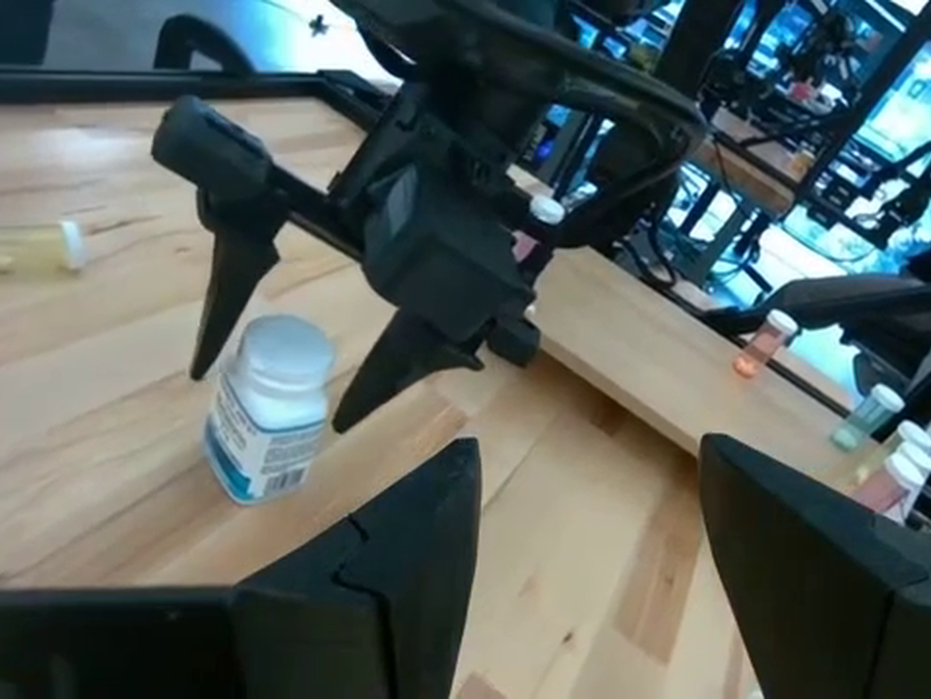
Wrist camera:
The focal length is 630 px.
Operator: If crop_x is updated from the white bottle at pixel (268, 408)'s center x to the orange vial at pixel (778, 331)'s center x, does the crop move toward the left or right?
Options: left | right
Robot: right
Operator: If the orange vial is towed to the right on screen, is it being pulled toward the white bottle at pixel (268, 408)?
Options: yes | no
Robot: no
